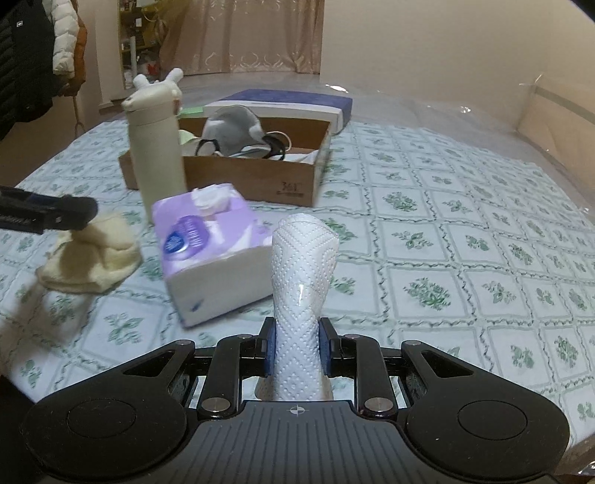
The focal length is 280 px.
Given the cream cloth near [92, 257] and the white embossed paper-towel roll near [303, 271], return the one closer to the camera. the white embossed paper-towel roll
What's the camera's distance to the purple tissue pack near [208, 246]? 207 millimeters
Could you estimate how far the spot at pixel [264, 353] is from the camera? 97 millimeters
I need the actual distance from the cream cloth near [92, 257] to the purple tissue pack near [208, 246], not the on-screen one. 173 millimeters
